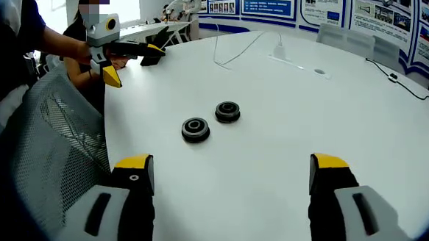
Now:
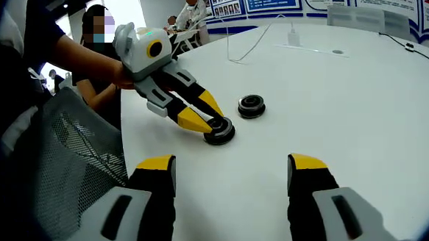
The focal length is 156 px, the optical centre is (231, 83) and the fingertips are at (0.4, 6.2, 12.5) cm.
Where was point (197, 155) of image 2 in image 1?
[174, 151]
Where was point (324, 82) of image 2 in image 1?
[299, 100]
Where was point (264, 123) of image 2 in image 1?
[238, 129]
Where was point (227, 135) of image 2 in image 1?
[203, 135]
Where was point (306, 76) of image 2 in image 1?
[284, 91]
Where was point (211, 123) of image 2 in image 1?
[189, 122]
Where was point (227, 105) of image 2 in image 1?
[205, 107]
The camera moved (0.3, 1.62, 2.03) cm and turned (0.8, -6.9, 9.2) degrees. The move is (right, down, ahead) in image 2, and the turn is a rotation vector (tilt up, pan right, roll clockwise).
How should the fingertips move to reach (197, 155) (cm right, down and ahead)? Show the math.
Match in image 1: (174, 151)
Lens distortion: too large to triangulate
Estimated depth: about 18.9 cm
Right of the camera: about -4.6 cm
Down from the camera: about 9.5 cm
From the fingertips = (right, down, depth) - fingertips = (-4.6, 9.5, 18.9) - (0.4, 6.2, 12.5) = (-5.0, 3.3, 6.4) cm
Between the fingers? no
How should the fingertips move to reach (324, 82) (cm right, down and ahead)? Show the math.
Match in image 1: (299, 100)
Lens distortion: too large to triangulate
Estimated depth: about 28.3 cm
Right of the camera: about 19.1 cm
Down from the camera: about -0.2 cm
From the fingertips = (right, down, depth) - fingertips = (19.1, -0.2, 28.3) - (0.4, 6.2, 12.5) = (18.7, -6.4, 15.8) cm
Between the fingers? no
